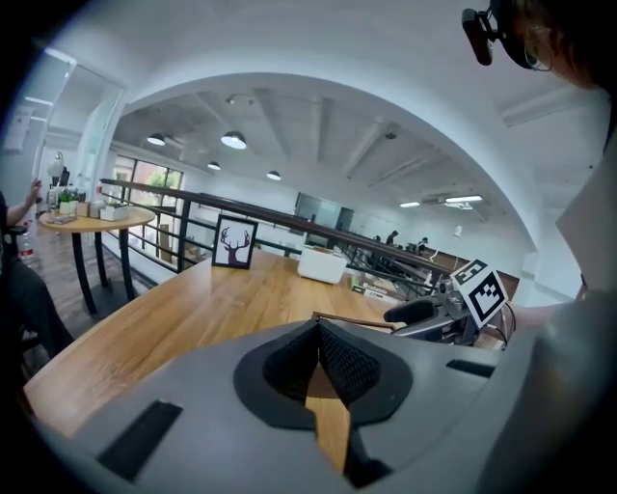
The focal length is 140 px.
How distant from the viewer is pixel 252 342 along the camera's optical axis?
0.069 metres

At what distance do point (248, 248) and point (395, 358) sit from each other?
580 millimetres

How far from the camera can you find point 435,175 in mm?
3188

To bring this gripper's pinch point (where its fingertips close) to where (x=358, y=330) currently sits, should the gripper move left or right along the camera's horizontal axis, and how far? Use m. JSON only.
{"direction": "right", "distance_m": 0.023}

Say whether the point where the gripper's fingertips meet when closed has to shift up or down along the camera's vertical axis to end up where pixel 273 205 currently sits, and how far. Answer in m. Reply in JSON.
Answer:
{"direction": "up", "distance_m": 1.708}

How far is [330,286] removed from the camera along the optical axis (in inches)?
26.23

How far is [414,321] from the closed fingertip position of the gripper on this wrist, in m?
0.245

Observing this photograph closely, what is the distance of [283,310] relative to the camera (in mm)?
405

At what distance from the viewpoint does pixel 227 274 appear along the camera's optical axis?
18.98 inches

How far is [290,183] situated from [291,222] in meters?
4.945

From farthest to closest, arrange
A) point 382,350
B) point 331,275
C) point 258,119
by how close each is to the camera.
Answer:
point 258,119
point 331,275
point 382,350

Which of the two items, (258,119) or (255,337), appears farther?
(258,119)

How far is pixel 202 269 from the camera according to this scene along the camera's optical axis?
44.9 centimetres

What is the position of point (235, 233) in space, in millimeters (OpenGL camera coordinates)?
(-294, 54, -511)

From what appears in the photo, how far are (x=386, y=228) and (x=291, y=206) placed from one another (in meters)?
3.832

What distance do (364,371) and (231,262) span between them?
59.0 centimetres

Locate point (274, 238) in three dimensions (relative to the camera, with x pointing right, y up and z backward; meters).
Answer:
(-1.439, 0.311, -5.223)

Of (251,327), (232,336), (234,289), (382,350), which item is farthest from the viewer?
(234,289)

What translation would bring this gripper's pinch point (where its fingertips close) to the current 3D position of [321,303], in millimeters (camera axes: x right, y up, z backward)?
(20, -146, -389)

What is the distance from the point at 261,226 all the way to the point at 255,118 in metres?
3.502

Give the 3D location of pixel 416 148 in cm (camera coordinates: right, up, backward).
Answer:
(246.3, 237.2, -265.5)

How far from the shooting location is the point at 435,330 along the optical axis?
0.512ft

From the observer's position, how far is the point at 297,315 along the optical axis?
0.398m

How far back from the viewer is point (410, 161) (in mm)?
3228

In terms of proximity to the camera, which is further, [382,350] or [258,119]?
[258,119]

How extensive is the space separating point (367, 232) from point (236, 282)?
5672 mm

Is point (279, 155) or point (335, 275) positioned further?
point (279, 155)
